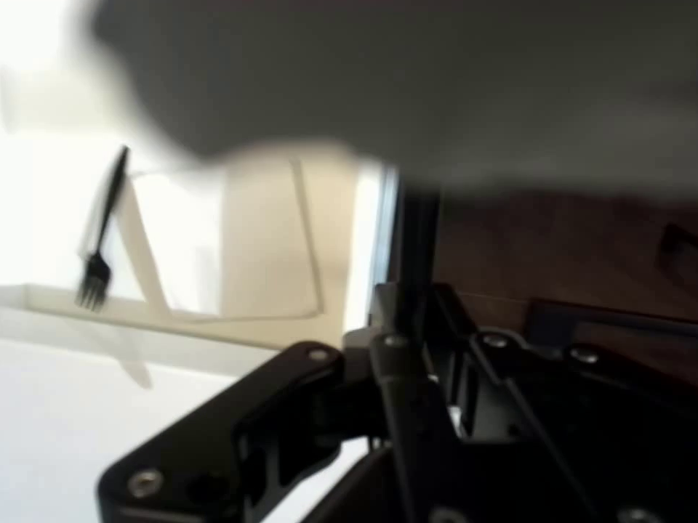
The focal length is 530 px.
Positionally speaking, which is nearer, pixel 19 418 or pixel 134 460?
pixel 134 460

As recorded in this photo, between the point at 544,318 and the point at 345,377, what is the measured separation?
12.25 inches

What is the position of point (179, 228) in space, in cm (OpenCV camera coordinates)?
(-13.4, -2.6, 41.3)

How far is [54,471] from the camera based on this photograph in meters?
0.342

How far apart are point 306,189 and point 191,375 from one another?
16.8cm

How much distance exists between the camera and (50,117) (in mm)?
407

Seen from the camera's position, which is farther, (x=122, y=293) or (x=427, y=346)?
(x=122, y=293)

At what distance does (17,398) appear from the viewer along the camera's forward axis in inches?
12.90

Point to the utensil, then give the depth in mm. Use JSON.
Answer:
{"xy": [96, 275], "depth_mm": 437}

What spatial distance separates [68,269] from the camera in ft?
1.453

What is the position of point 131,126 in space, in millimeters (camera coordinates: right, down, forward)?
(-169, -105, 404)

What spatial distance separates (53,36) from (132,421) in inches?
11.44

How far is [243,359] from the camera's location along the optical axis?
1.058 feet

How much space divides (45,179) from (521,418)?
43.9 cm

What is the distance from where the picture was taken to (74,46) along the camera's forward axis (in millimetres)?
390

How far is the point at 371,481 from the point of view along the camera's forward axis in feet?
0.282

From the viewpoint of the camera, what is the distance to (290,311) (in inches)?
16.83

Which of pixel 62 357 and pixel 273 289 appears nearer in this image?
pixel 62 357
